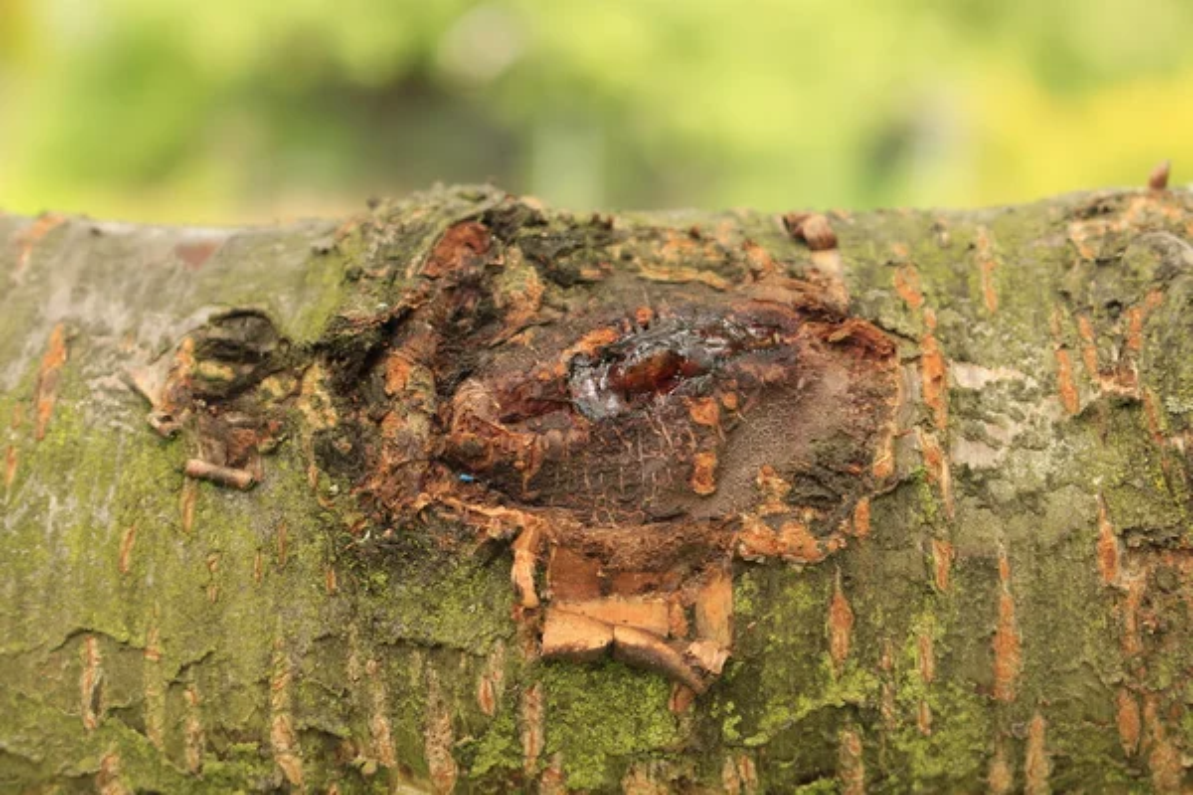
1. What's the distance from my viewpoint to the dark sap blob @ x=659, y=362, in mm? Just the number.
181
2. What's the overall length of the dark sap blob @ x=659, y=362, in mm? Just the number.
23
